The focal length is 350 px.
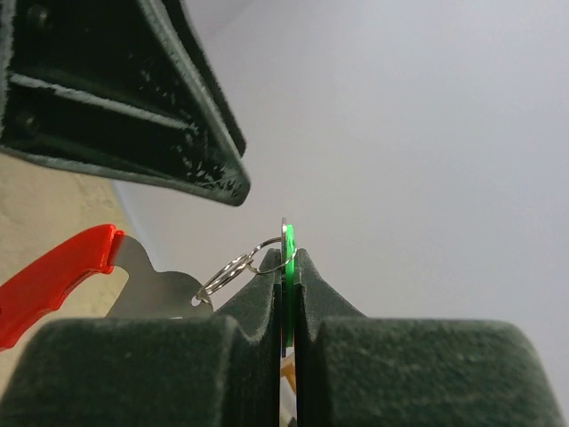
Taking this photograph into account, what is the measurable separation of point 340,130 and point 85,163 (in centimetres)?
58.2

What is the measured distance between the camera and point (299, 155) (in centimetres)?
68.2

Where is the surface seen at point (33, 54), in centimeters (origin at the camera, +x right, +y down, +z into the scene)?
(-7.2, -4.6, 9.6)

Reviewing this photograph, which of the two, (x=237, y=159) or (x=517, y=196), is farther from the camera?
(x=517, y=196)

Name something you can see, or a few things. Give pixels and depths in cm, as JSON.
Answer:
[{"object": "key", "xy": [287, 267], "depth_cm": 11.7}]

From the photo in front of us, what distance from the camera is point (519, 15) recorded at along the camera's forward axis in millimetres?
547

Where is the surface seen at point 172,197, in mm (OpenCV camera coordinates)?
(-265, -46, 787)

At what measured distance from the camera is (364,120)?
63.6cm

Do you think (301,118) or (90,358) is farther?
(301,118)

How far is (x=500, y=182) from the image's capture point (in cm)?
55.5

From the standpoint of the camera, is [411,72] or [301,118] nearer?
[411,72]

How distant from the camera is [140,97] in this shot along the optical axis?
0.109 m

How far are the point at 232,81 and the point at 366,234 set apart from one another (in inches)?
16.78

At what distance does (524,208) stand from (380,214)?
0.223 m

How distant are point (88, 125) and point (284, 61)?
0.655 meters

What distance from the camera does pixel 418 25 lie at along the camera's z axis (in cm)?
60.2

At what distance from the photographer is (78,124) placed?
10.8 centimetres

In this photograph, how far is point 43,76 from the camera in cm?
9.9
